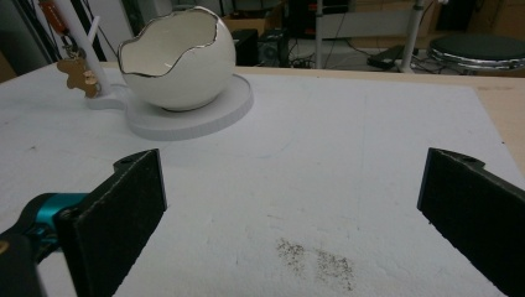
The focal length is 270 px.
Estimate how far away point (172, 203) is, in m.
0.23
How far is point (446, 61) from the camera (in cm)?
94.8
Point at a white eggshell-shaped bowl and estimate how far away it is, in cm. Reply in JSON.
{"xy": [162, 64], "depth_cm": 35.8}
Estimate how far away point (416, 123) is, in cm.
28.5
